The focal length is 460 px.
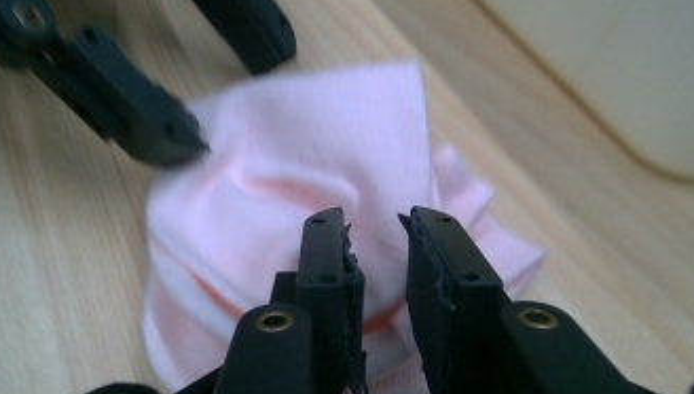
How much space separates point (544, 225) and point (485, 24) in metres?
0.10

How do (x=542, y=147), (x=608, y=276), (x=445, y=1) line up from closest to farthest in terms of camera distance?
(x=608, y=276) → (x=542, y=147) → (x=445, y=1)

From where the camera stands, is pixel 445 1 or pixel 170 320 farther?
pixel 445 1

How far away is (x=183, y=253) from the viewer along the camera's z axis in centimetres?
10.5

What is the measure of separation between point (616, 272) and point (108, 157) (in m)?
0.16

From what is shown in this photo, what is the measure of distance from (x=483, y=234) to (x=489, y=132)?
48 mm

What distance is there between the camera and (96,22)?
17.1 centimetres

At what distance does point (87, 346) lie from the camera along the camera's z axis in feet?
0.36

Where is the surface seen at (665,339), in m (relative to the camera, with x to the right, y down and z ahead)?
(0.091, 0.041, 0.131)

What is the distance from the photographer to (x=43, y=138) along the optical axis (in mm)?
141

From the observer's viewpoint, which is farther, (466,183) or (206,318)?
(466,183)

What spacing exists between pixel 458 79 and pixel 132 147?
4.66 inches

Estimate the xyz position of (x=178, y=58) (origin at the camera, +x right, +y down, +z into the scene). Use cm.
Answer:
(-6.1, -5.0, 16.6)

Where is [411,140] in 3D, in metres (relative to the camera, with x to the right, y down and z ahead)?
(0.016, -0.014, 0.116)

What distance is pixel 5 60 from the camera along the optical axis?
0.360 ft

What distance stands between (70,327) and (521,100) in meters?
0.17

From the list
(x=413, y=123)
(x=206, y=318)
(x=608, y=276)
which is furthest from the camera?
(x=608, y=276)

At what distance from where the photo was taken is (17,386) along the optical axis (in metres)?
0.10

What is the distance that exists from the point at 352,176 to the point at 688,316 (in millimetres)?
111

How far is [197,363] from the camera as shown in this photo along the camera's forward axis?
9.4 centimetres

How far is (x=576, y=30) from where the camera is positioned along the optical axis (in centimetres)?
16.4

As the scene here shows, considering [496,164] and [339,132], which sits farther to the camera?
[496,164]

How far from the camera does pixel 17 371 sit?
0.11 meters
